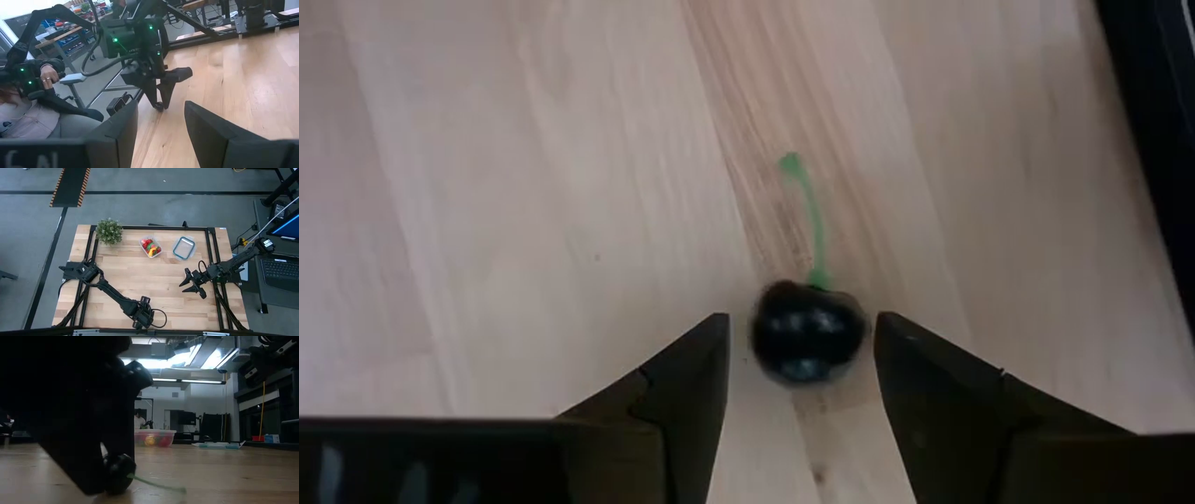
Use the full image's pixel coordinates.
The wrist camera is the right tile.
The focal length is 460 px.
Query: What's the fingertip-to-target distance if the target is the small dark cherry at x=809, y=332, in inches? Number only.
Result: 0.4
